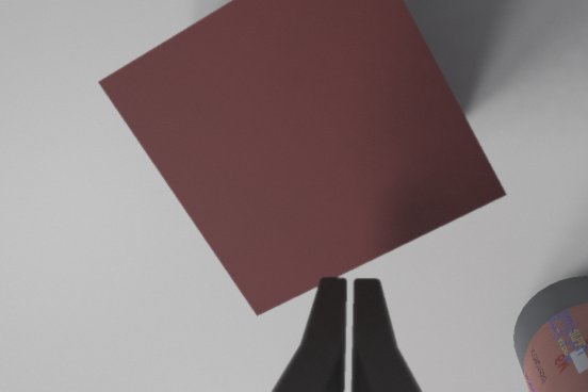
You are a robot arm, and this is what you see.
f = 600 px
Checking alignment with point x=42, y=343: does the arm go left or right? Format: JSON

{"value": "left"}

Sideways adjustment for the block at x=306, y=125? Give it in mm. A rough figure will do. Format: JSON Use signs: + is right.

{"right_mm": -9}

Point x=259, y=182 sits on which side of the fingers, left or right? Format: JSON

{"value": "left"}

